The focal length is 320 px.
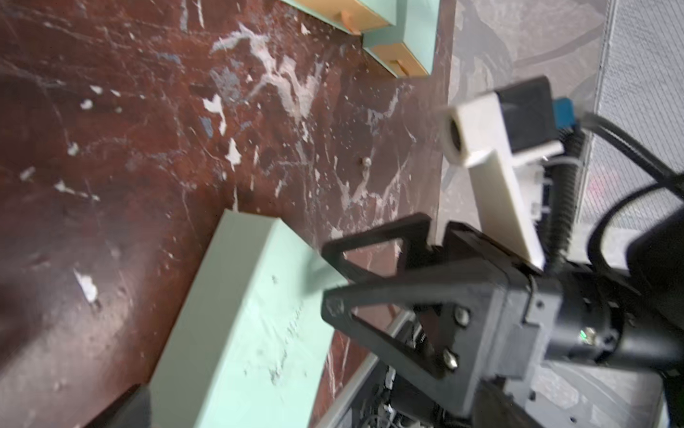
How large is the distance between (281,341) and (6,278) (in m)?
0.105

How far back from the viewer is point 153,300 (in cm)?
12.9

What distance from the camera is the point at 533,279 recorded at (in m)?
0.151

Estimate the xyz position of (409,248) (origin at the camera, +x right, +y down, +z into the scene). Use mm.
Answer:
(45, 22, 227)

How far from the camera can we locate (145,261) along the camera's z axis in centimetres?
12.4

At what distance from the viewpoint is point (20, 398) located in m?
0.092

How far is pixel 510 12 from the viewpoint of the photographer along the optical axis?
588 millimetres

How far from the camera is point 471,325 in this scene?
0.151 metres

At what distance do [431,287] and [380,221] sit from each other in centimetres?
21.4

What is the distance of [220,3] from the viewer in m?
0.144

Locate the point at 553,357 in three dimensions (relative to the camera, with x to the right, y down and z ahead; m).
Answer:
(0.114, 0.073, 0.187)

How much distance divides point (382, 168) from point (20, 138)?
300mm

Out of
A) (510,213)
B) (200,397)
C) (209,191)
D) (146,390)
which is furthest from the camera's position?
(510,213)

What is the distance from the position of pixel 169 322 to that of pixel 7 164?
0.267 ft

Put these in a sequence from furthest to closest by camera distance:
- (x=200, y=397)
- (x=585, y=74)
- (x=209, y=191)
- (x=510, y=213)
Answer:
(x=585, y=74), (x=510, y=213), (x=209, y=191), (x=200, y=397)

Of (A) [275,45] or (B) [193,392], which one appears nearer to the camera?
(B) [193,392]

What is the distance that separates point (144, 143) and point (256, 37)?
0.273 feet

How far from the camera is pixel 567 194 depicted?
0.568ft

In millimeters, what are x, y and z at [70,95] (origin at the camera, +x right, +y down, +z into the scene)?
(-87, -36, 96)

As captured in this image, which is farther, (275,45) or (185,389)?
(275,45)

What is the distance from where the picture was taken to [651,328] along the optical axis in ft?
0.609

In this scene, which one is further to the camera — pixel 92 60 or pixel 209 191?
pixel 209 191

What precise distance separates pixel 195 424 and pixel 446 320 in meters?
0.116
